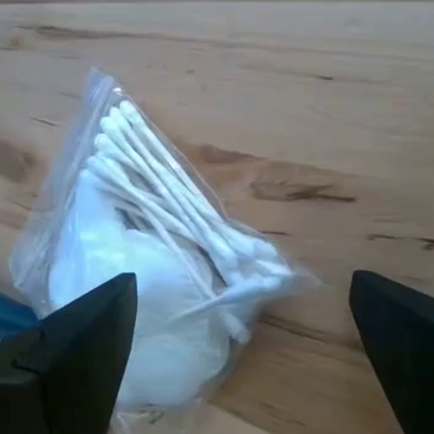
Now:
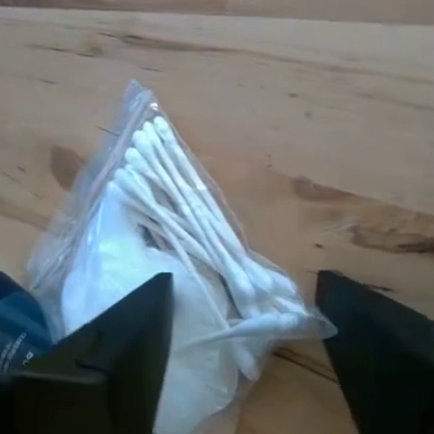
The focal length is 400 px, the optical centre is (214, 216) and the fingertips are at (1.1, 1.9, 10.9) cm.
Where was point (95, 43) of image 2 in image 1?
[13, 36]
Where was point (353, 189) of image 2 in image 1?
[248, 150]
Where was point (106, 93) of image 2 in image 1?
[32, 85]
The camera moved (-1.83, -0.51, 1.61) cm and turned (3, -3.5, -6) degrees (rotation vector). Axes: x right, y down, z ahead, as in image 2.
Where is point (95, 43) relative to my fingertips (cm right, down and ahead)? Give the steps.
In image 1: (13, 36)
Lens distortion: small
With the camera's turn undone = (13, 36) rotated by (-3, 3.5, 6) degrees = (64, 47)
Shift in x = 64 - 95 = -31 px
Pixels from centre = 64 - 214 = -150 px
Depth = (focal length * move right - pixels from centre * move ahead) / shift = (400 * (-1.83) - (-150) * 1.61) / (-31) = (-732 - (-241.5)) / (-31) = -490.5 / (-31) = 15.8 cm
Right of the camera = (x - centre x) * depth / focal length = (95 - 214) * 15.8 / 400 = -4.7 cm
Down from the camera = (y - centre y) * depth / focal length = (43 - 216) * 15.8 / 400 = -6.8 cm
Offset = (right, down, depth) - fingertips = (-4.7, -6.8, 15.8) - (1.1, 1.9, 10.9) = (-5.8, -8.7, 4.9) cm
Is that point where the fingertips would close? no
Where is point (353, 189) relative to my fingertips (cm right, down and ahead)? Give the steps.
In image 1: (248, 150)
Lens distortion: small
With the camera's turn undone = (248, 150) rotated by (-3, 3.5, 6) degrees = (278, 176)
Shift in x = 278 - 353 = -75 px
Pixels from centre = 278 - 214 = 64 px
Depth = (focal length * move right - pixels from centre * move ahead) / shift = (400 * (-1.83) - 64 * 1.61) / (-75) = (-732 - 103.04) / (-75) = -835.04 / (-75) = 11.1 cm
Right of the camera = (x - centre x) * depth / focal length = (353 - 214) * 11.1 / 400 = 3.9 cm
Down from the camera = (y - centre y) * depth / focal length = (189 - 216) * 11.1 / 400 = -0.7 cm
Offset = (right, down, depth) - fingertips = (3.9, -0.7, 11.1) - (1.1, 1.9, 10.9) = (2.8, -2.6, 0.2) cm
Is that point where the fingertips would close? no
